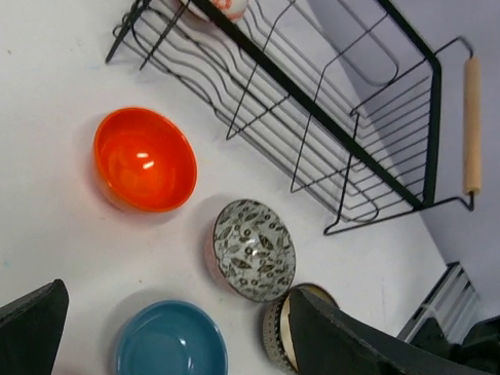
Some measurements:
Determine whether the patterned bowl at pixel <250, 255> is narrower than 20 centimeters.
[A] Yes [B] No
[A] Yes
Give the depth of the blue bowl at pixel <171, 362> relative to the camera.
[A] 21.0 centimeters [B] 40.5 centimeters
[B] 40.5 centimeters
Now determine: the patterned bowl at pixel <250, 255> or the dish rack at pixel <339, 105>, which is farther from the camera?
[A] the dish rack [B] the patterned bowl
[A] the dish rack
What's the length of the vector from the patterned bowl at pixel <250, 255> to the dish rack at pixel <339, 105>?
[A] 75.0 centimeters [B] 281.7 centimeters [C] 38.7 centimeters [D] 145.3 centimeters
[C] 38.7 centimeters
